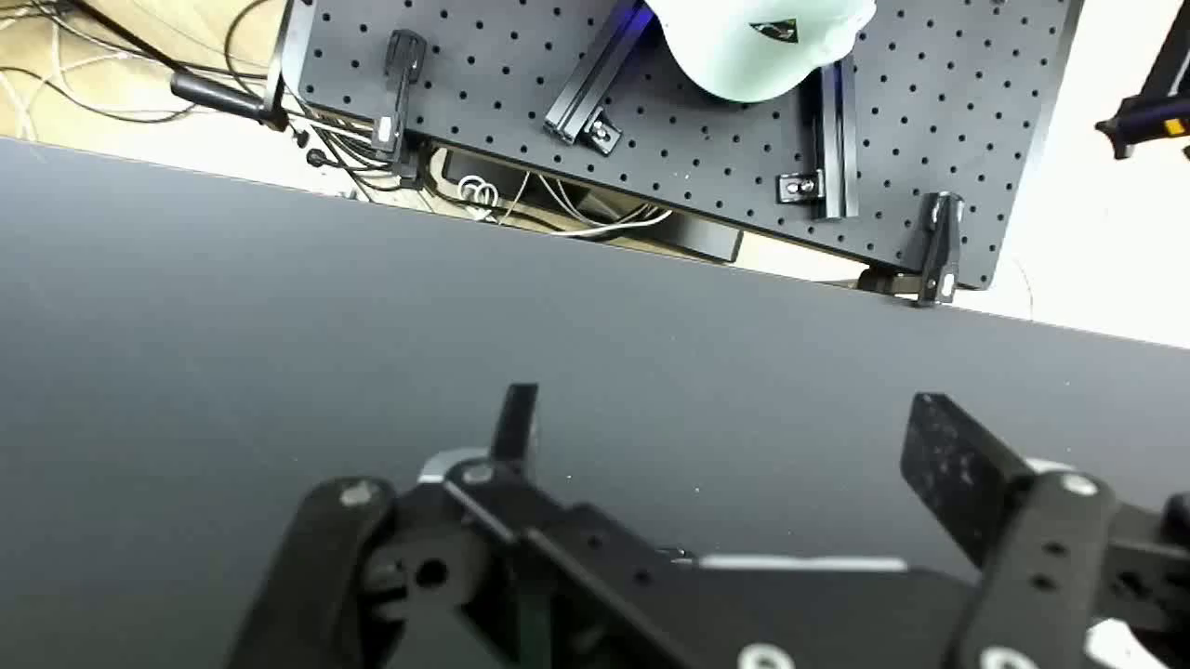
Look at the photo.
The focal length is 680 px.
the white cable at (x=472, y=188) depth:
127 cm
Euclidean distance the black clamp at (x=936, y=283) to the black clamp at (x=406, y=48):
50 cm
